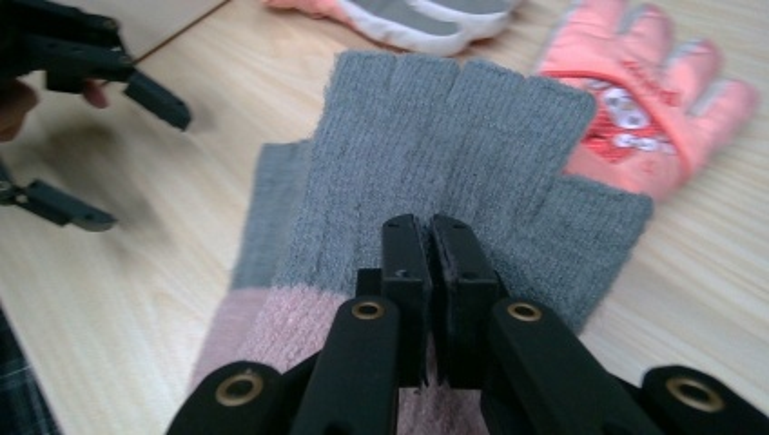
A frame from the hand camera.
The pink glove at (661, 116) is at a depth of 187 mm.
